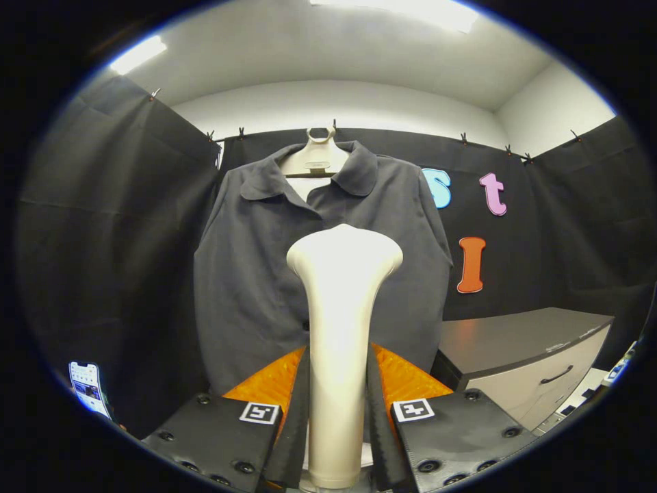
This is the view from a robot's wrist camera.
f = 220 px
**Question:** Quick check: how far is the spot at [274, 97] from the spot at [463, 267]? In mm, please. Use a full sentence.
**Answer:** The 3D distance between the spot at [274, 97] and the spot at [463, 267] comes to 2263 millimeters.

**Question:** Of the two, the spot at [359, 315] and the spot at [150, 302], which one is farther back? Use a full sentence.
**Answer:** Between the spot at [359, 315] and the spot at [150, 302], the more distant from the lens is the spot at [150, 302].

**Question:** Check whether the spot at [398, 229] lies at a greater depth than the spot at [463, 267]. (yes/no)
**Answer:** No

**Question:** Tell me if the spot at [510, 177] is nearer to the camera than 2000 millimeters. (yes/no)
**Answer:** Yes

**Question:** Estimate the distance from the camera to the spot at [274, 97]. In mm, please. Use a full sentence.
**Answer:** The distance between the lens and the spot at [274, 97] is 1659 millimeters.

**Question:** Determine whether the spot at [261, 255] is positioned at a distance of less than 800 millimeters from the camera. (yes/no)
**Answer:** Yes

